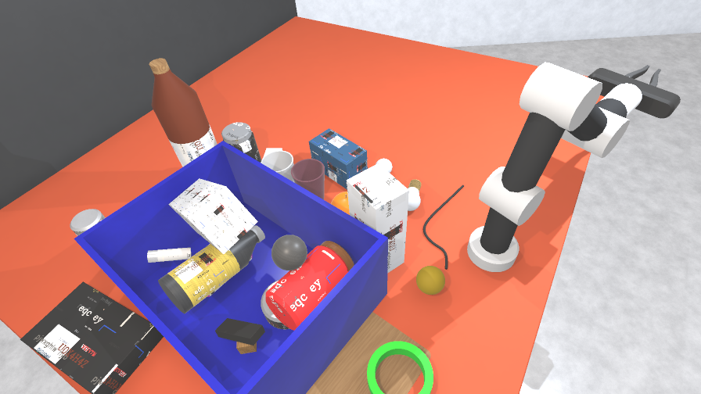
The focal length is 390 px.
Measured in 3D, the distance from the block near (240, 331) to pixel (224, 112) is twenty-eight inches.
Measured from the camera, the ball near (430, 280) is twenty-six inches away.
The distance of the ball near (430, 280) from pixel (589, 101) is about fourteen inches.
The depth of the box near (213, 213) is twenty-three inches.
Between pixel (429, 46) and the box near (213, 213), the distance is forty-one inches.
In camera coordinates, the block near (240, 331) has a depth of twenty-four inches.
